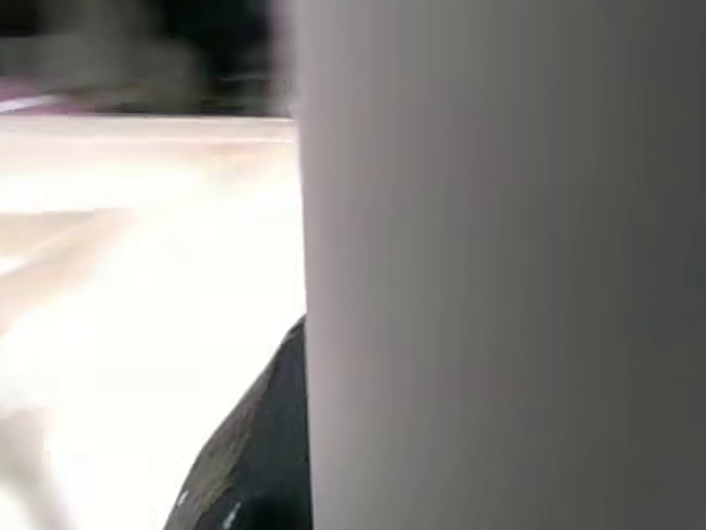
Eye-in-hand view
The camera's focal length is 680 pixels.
Along the camera's viewing axis, the spot at pixel (685, 138) is 39 mm out.
From the look of it, the spot at pixel (283, 421) is 69 mm from the camera.
The camera depth at the spot at pixel (678, 389) is 46 mm.
The z-distance from the camera to the spot at pixel (534, 346) is 48 mm.
